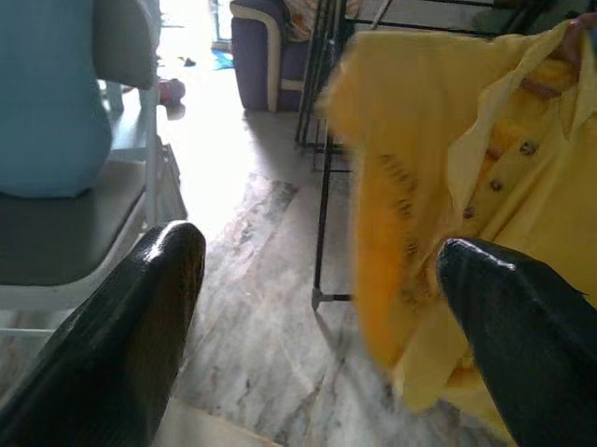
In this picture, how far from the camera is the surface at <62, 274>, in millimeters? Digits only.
498
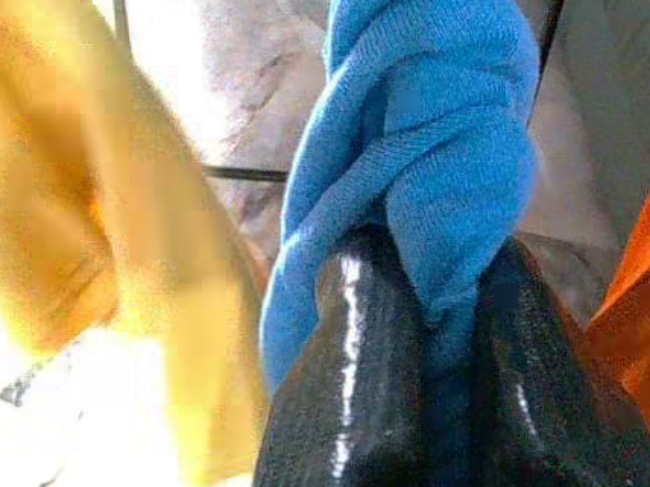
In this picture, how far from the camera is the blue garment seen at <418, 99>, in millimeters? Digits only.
81
